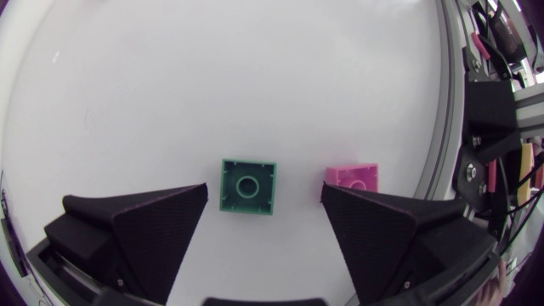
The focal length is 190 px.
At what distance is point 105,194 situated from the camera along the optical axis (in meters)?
0.128

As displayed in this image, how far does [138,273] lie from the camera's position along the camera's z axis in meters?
0.041

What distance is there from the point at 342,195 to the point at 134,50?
0.666 ft

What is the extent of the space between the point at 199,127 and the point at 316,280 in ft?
0.508

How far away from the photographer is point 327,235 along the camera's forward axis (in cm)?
12.8

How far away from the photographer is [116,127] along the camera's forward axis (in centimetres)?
13.3

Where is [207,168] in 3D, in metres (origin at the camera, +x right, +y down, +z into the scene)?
(-0.040, 0.021, 0.131)

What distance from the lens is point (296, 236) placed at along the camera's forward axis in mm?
128

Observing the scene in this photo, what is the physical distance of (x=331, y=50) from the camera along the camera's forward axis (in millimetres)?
139

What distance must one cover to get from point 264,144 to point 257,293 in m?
0.127

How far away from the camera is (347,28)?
0.465 feet

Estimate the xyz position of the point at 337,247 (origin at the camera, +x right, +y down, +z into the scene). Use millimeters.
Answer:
(58, 86, 127)

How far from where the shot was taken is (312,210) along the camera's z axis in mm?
130

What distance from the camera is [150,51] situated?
139 mm

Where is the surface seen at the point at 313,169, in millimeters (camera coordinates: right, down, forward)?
(35, 22, 132)

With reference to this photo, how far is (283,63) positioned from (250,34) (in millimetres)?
38

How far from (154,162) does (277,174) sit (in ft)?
0.310

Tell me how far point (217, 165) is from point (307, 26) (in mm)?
134
